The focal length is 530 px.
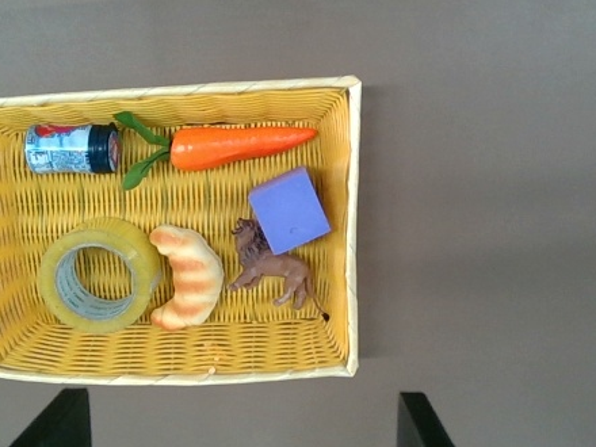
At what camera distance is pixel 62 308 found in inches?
20.61

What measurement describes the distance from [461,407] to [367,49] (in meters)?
0.414

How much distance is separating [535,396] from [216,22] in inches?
21.28

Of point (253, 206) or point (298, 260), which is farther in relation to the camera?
point (298, 260)

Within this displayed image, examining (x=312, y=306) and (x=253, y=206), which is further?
(x=312, y=306)

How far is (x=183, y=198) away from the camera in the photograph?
548mm

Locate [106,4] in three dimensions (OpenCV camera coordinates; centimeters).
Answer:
(-18.9, -21.5, 50.4)

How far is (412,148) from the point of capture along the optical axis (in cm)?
54.0

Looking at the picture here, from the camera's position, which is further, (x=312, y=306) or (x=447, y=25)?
(x=312, y=306)

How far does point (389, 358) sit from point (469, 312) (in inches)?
4.03

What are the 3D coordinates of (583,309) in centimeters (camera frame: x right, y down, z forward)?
(31.4, 9.5, 58.4)

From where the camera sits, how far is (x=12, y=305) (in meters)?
0.558

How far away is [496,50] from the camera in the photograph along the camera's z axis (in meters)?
0.518

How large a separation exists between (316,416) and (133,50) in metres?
0.450

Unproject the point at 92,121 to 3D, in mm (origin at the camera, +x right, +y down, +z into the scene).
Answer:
(-200, -100, 502)

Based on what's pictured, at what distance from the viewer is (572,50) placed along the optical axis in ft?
1.700

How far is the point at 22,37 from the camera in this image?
20.11 inches

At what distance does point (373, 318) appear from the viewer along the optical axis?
586mm

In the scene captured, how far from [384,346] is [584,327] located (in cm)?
22.3

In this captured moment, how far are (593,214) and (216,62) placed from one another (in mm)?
424

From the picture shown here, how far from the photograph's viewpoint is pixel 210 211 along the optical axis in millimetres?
551

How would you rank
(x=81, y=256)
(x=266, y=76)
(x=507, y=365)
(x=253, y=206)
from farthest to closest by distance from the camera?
(x=507, y=365) → (x=81, y=256) → (x=266, y=76) → (x=253, y=206)

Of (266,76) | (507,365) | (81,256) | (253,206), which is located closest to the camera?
(253,206)
